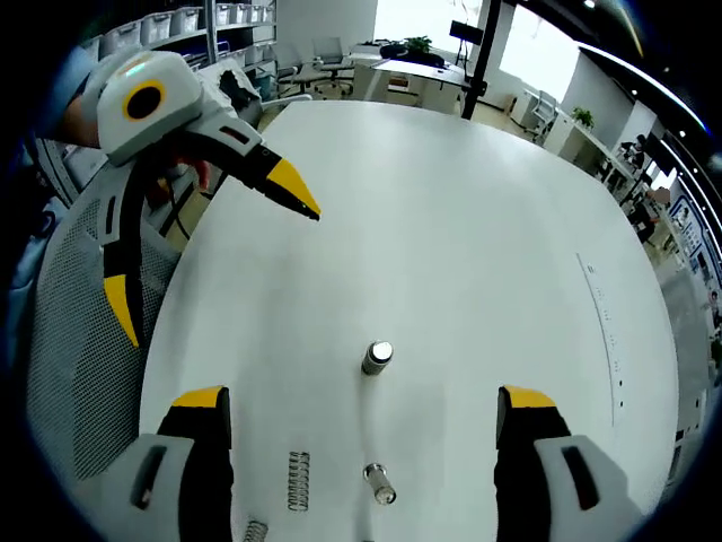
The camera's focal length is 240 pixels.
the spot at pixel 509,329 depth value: 20.6 centimetres
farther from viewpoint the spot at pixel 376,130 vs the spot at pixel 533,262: The spot at pixel 376,130
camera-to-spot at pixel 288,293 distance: 20.9 centimetres
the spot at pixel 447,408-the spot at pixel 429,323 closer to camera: The spot at pixel 447,408
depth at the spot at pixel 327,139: 35.9 centimetres
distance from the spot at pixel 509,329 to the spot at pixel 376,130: 40.2 centimetres
